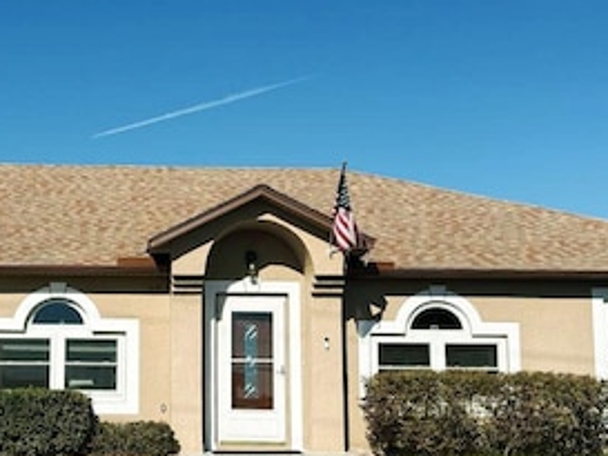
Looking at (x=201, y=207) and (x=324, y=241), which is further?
(x=201, y=207)

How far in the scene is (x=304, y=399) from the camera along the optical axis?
1365 cm

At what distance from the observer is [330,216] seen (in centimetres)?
1460

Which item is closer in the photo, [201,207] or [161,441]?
[161,441]

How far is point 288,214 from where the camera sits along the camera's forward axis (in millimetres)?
13668

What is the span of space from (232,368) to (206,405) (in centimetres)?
76

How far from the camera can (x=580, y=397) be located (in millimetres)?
13293

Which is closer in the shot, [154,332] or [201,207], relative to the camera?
[154,332]

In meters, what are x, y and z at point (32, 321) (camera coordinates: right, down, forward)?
(-4.41, 1.52, 13.16)

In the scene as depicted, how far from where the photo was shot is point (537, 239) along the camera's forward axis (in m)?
16.3

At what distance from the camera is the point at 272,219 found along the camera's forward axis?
13.6 m

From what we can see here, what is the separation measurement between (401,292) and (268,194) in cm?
292

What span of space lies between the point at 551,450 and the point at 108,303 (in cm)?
720

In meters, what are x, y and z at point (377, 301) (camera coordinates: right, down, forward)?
(1.18, 1.25, 14.43)

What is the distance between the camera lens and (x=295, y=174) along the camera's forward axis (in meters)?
19.2

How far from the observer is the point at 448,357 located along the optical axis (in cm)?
1454

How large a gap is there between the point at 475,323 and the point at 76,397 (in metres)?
6.72

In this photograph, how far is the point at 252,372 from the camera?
13719 mm

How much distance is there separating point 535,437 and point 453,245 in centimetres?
372

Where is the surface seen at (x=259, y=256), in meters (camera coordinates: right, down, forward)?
(-0.76, 0.49, 14.00)

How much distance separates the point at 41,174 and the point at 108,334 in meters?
6.14
